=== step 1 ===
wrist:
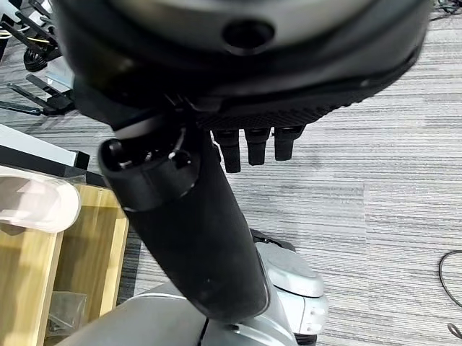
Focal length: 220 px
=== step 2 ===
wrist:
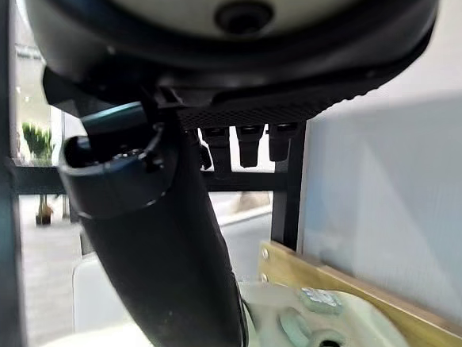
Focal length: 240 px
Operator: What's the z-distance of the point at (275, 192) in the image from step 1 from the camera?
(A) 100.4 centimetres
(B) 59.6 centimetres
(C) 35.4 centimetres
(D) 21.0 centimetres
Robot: (B)
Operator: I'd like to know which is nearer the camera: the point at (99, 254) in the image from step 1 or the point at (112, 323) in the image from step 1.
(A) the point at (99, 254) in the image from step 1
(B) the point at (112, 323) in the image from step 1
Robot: (B)
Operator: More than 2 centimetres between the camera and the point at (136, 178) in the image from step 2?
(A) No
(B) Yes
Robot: (B)
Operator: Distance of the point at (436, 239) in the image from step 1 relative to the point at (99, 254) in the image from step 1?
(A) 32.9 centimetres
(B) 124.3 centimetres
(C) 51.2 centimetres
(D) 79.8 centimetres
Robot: (D)
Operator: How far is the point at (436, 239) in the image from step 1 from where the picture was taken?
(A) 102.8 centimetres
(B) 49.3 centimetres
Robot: (B)
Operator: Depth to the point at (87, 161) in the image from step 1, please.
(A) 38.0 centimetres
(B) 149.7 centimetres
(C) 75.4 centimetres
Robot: (C)
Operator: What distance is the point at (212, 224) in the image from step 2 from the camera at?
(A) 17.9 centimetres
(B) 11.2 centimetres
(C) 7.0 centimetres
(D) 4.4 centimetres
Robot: (C)
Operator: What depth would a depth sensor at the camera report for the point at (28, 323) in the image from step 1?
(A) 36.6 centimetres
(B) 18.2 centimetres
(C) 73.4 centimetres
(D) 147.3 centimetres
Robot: (A)
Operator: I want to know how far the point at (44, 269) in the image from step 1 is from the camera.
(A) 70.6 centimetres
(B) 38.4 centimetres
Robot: (B)
